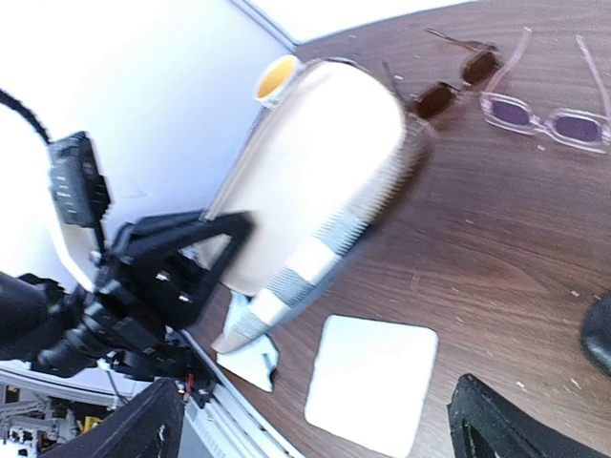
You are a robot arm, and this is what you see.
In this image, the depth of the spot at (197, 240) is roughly 18.7 cm.
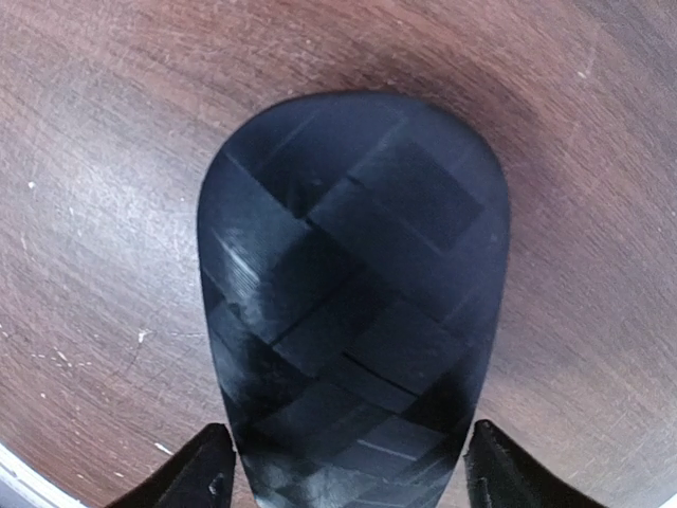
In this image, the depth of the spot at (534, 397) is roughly 11.0 cm.
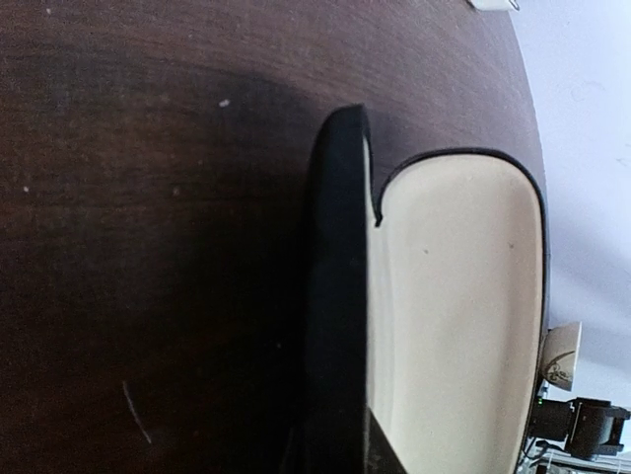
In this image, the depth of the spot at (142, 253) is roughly 6.9 cm.
